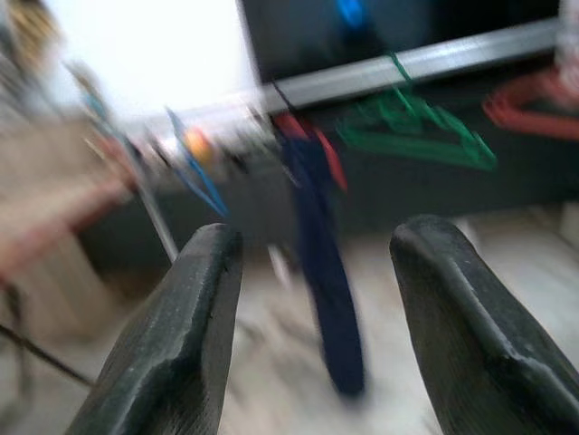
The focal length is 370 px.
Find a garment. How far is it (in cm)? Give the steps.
Position in the image: (335, 301)
Endpoints: (303, 270), (341, 263)
Size in pixels = √((341 - 303)² + (270 - 263)²) = 39 px
True size ≈ 9.4 cm
Distance from the camera = focal length × true size / size in pixels = 370 × 9.4 / 39 = 89.2 cm
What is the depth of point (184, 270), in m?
0.073
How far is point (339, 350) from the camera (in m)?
0.914
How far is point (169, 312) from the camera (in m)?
0.063
